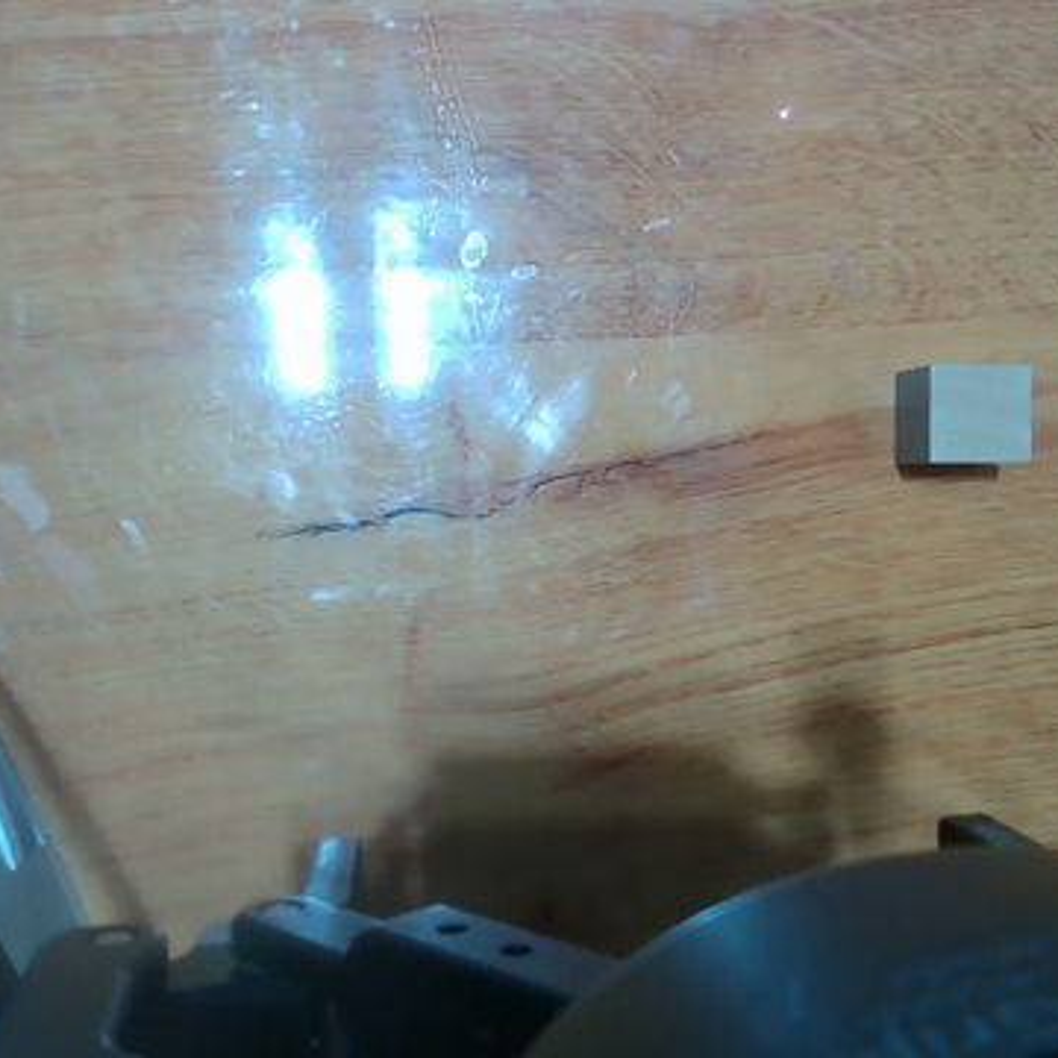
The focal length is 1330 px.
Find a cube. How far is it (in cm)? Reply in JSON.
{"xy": [962, 418], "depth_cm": 39.8}
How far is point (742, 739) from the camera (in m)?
0.429
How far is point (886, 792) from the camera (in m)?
0.430
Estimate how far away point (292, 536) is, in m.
0.428
